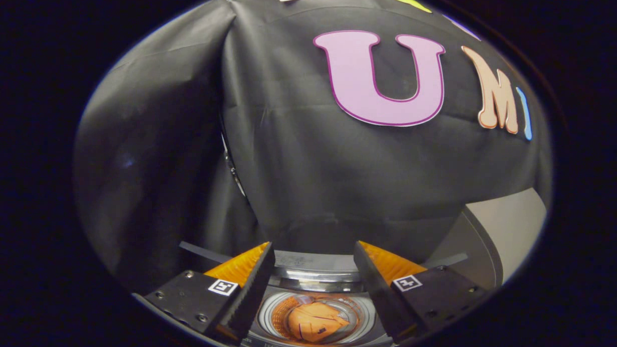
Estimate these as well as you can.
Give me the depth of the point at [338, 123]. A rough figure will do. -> In this image, the depth of the point at [338, 123] is roughly 30 centimeters.
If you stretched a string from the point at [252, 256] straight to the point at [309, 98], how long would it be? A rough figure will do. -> Straight-line distance, the point at [252, 256] to the point at [309, 98]: 30 centimeters.
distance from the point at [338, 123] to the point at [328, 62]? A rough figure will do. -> The 3D distance between the point at [338, 123] and the point at [328, 62] comes to 14 centimeters.
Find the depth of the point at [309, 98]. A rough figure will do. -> From where the picture was taken, the point at [309, 98] is about 28 centimeters away.
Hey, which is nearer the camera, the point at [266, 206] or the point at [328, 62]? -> Between the point at [266, 206] and the point at [328, 62], the one more in the foreground is the point at [328, 62].
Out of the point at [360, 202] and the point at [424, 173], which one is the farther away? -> Of the point at [360, 202] and the point at [424, 173], the one farther from the camera is the point at [360, 202].
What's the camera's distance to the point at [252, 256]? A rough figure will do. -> The point at [252, 256] lies at roughly 11 centimeters from the camera.
